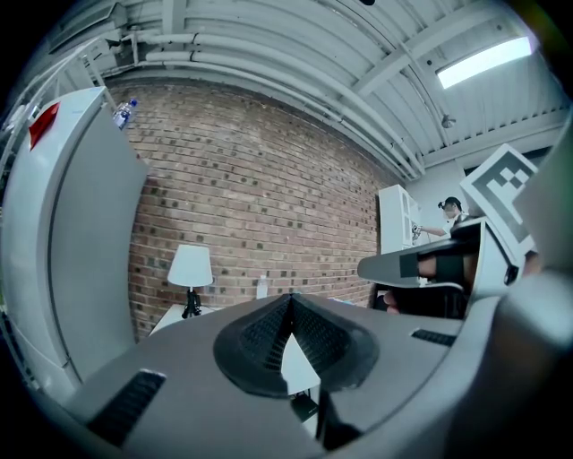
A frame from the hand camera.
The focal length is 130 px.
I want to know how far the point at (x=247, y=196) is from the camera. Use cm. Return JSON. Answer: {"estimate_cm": 84.9}
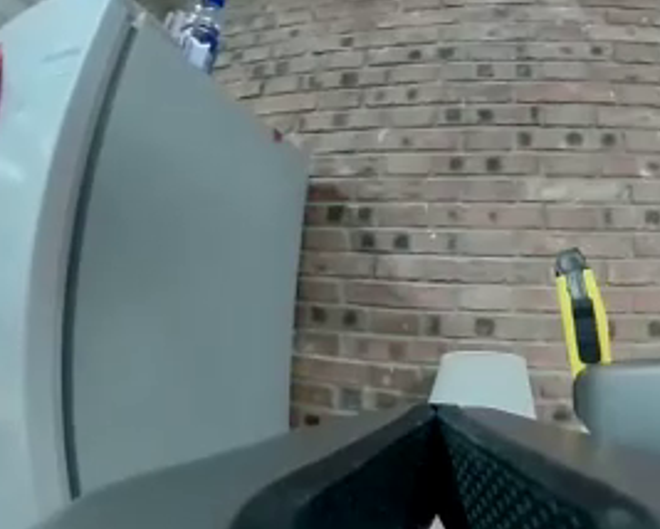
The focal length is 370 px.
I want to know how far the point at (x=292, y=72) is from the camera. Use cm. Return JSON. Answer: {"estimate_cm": 96.2}
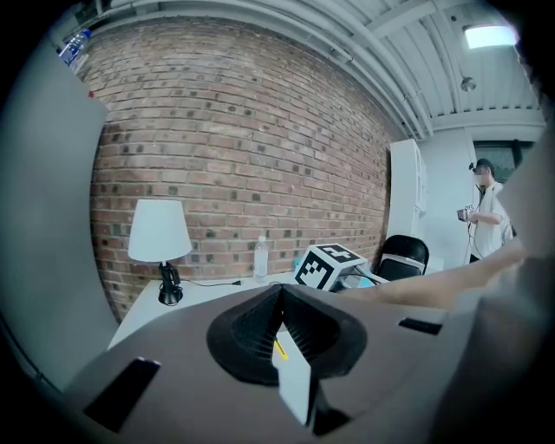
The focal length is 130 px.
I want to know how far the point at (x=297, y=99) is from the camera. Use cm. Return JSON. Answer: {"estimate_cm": 61.7}
